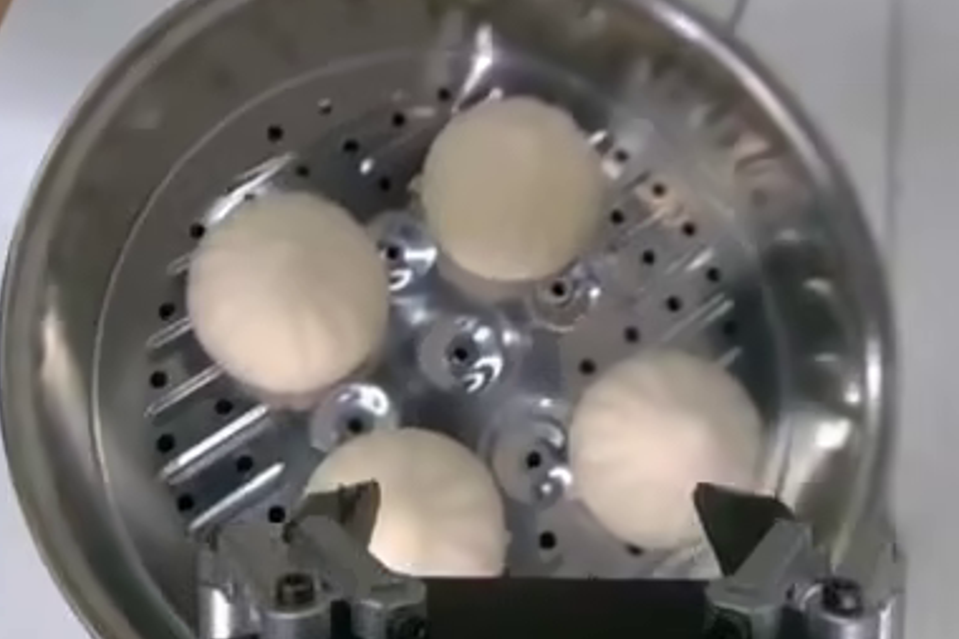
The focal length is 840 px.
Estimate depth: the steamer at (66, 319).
Roughly 287 millimetres from the viewpoint.
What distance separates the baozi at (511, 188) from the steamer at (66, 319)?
About 169 millimetres, straight-line.
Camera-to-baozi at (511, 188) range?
The depth is 336 millimetres.
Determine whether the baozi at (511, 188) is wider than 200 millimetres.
no
